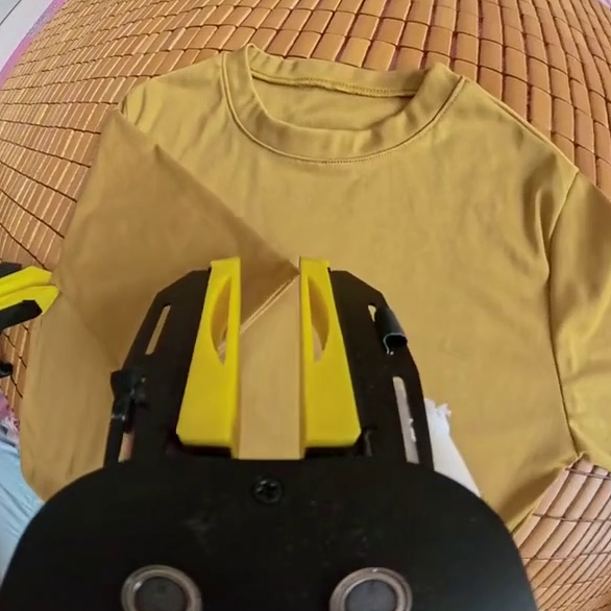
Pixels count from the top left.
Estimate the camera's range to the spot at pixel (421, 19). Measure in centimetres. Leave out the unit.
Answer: 16
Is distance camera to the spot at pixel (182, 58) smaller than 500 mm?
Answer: Yes.
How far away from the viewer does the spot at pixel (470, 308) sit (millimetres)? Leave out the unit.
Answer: 159
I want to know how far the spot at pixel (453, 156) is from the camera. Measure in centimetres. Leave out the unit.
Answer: 16
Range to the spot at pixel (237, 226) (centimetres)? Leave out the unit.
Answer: 18
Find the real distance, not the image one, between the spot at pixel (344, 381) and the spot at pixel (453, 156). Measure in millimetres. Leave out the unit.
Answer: 166
